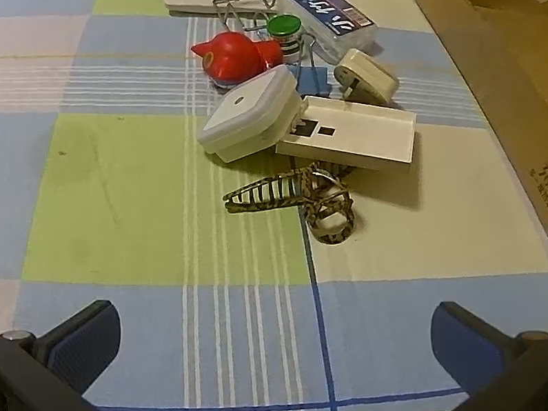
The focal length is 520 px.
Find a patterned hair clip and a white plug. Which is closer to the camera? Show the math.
Patterned hair clip: pixel (291, 196), depth ≈ 33.5 cm
White plug: pixel (367, 76), depth ≈ 37.9 cm
Comparison: 33.5 < 37.9
Answer: patterned hair clip
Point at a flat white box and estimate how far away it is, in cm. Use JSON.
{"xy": [350, 142], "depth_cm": 35.5}
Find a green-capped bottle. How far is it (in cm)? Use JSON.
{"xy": [285, 34], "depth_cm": 42.1}
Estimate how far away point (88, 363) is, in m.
0.118
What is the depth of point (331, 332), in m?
0.278
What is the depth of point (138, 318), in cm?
27.0
